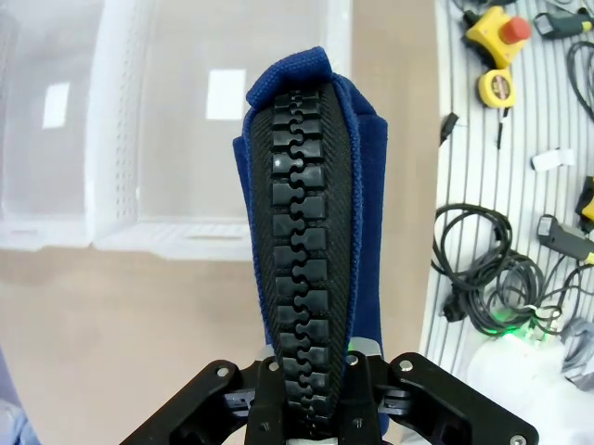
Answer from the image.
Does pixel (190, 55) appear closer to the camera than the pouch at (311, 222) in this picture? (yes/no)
No.
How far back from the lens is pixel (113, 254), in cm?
33 cm.
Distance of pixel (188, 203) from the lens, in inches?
13 in.
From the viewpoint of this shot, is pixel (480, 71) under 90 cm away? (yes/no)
Yes.
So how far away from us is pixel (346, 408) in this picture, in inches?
3 in.
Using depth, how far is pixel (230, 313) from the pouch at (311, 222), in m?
0.30 m.
